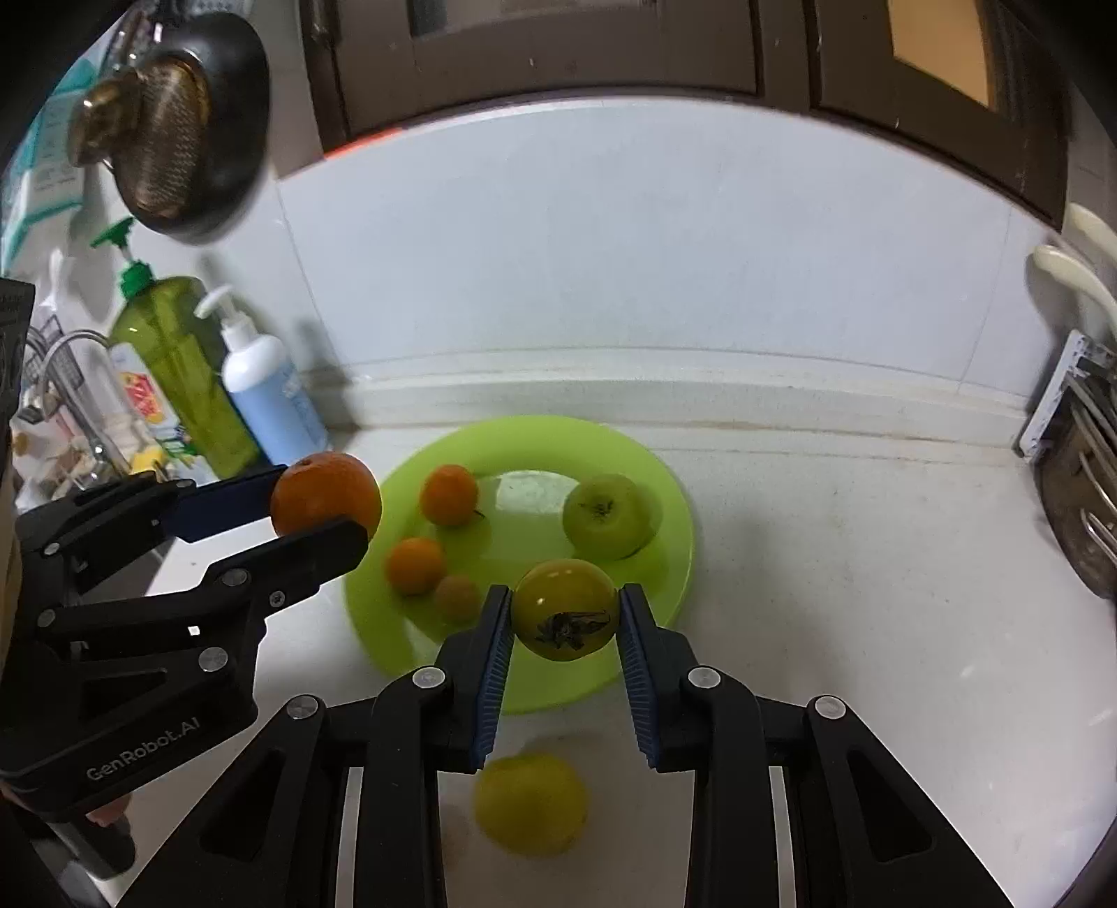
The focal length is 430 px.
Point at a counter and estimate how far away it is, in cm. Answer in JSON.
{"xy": [871, 595], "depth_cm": 21.8}
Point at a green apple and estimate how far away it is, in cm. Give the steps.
Position in the image: (606, 514)
Edges: (563, 526), (650, 510)
Span in the image = √((650 − 563)² + (526 − 510)²) = 88 px
True span ≈ 4.9 cm
Depth = focal length × true span / span in the image = 430 × 4.9 / 88 = 23.9 cm
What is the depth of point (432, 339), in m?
0.328
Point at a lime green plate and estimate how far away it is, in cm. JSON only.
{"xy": [669, 503], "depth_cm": 26.3}
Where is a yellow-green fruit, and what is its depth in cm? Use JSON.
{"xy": [563, 609], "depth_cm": 10.9}
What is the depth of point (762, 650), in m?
0.209
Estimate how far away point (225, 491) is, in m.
0.119
